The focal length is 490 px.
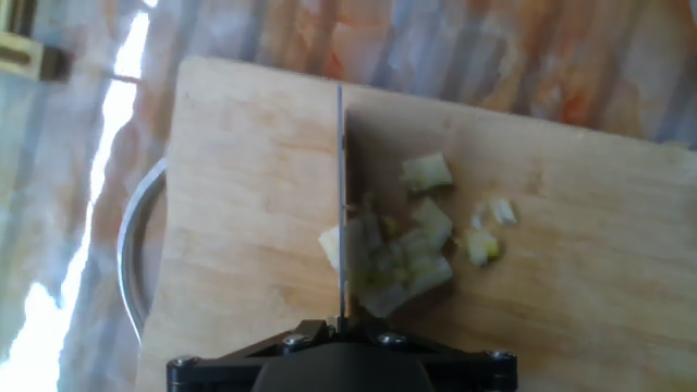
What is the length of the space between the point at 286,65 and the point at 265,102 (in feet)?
0.13

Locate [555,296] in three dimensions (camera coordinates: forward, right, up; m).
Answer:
(0.238, 0.098, -0.051)

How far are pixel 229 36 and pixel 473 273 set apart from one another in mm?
187

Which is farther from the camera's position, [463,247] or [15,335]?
[15,335]

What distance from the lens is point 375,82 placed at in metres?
0.27

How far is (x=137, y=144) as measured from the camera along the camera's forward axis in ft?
0.96

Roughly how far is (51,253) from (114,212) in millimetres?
49

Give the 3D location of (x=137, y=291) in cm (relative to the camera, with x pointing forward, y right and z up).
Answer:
(29.5, -12.8, -5.9)

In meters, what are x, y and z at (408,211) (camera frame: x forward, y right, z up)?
(0.243, 0.028, -0.010)

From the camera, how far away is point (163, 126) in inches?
11.36

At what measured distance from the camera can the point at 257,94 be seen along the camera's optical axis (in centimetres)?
24.9

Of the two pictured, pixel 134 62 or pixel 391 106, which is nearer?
pixel 391 106

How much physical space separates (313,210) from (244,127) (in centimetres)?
5.5

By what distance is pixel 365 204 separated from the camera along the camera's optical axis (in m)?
0.24

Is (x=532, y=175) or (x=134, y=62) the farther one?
(x=134, y=62)

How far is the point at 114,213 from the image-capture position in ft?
0.97

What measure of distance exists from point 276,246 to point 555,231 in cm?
13.8

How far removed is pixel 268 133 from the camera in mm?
249

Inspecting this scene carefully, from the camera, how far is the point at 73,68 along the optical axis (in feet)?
0.97

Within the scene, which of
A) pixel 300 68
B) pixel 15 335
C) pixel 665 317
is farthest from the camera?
pixel 15 335

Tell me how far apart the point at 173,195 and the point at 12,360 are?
166 mm

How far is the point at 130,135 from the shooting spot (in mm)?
293

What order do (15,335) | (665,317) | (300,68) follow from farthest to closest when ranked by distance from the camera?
(15,335)
(300,68)
(665,317)
